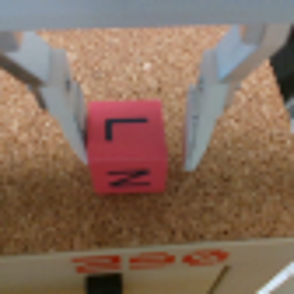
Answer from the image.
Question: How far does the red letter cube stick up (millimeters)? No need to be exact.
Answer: 24

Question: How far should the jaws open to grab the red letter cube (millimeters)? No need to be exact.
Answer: 37

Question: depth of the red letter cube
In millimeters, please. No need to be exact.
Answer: 176

